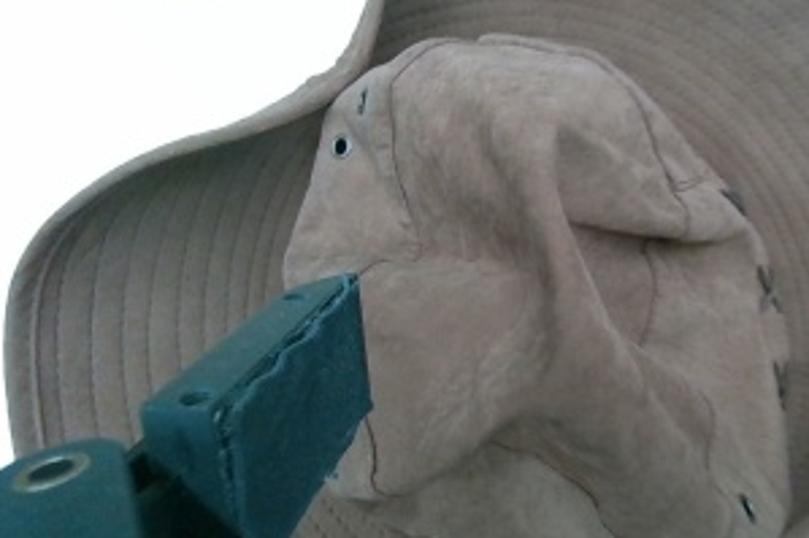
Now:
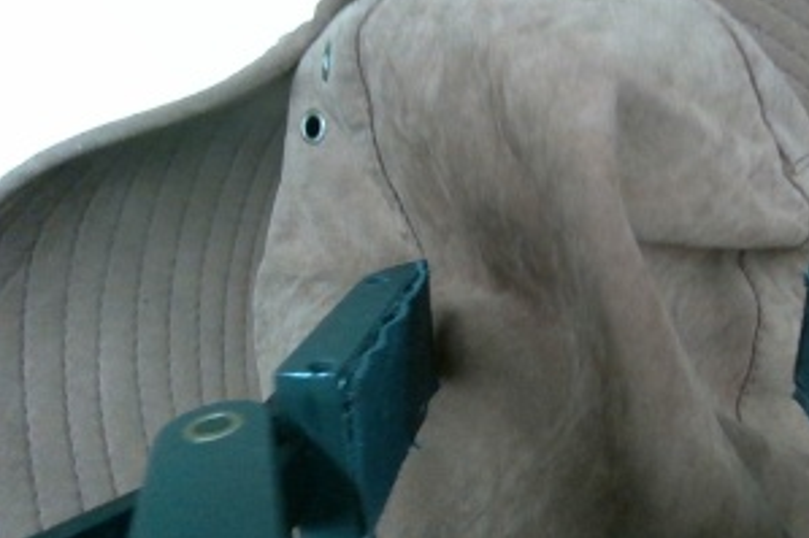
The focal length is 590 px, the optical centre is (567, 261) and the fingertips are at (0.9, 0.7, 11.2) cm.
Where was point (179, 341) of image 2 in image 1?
[212, 311]
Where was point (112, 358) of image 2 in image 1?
[159, 320]
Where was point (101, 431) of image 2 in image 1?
[148, 377]
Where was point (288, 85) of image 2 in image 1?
[322, 115]
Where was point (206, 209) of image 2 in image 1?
[239, 208]
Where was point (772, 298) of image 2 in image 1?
[664, 276]
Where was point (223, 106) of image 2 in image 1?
[268, 128]
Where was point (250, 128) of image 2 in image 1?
[276, 146]
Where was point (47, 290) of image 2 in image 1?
[114, 264]
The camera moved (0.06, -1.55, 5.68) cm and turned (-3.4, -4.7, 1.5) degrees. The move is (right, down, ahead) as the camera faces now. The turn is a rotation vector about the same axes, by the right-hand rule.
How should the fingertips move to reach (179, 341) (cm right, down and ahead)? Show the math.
In image 1: (212, 311)
Lens distortion: small
Without the rotation = (212, 311) rotated by (3.4, 4.7, -1.5) degrees = (277, 283)
Shift in x = 277 - 179 = 98 px
Pixels from centre = 277 - 567 = -290 px
Depth = (focal length · move right - pixels from centre · move ahead) / shift = (590 · 0.06 - (-290) · 5.68) / 98 = (35.4 - (-1647.2)) / 98 = 1682.6 / 98 = 17.2 cm
Right of the camera = (x - centre x) · depth / focal length = (179 - 567) · 17.2 / 590 = -11.3 cm
Down from the camera = (y - centre y) · depth / focal length = (341 - 261) · 17.2 / 590 = 2.3 cm
Offset = (right, down, depth) - fingertips = (-11.3, 2.3, 17.2) - (0.9, 0.7, 11.2) = (-12.2, 1.6, 6.0) cm
Between the fingers? no
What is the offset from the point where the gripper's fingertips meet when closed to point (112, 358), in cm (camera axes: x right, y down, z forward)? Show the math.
In image 1: (159, 320)
Lens distortion: small
Without the rotation = (159, 320) rotated by (3.4, 4.7, -1.5) degrees = (230, 292)
Shift in x = 230 - 112 = 118 px
Pixels from centre = 230 - 567 = -337 px
Depth = (focal length · move right - pixels from centre · move ahead) / shift = (590 · 0.06 - (-337) · 5.68) / 118 = (35.4 - (-1914.16)) / 118 = 1949.56 / 118 = 16.5 cm
Right of the camera ≈ -12.9 cm
Down from the camera ≈ 2.7 cm
Offset = (right, down, depth) - fingertips = (-12.9, 2.7, 16.5) - (0.9, 0.7, 11.2) = (-13.8, 2.0, 5.3) cm
Between the fingers? no
